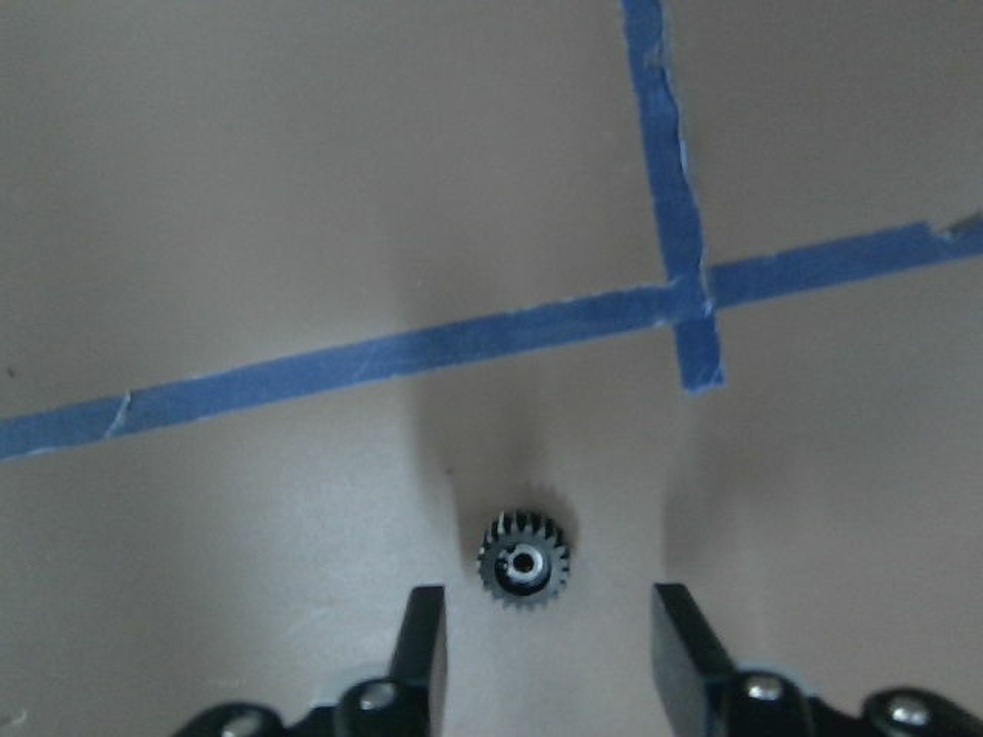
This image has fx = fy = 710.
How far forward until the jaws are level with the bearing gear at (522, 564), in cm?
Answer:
approximately 1.0cm
